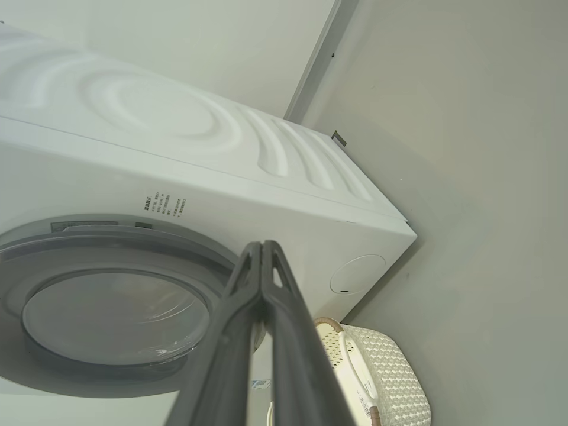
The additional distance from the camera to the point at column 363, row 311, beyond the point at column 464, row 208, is 5.3 inches.
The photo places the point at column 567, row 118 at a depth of 15.9 inches.
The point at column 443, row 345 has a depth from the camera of 19.0 inches.
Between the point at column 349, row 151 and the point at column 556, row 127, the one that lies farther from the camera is the point at column 349, row 151.
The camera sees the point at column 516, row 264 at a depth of 16.5 inches.
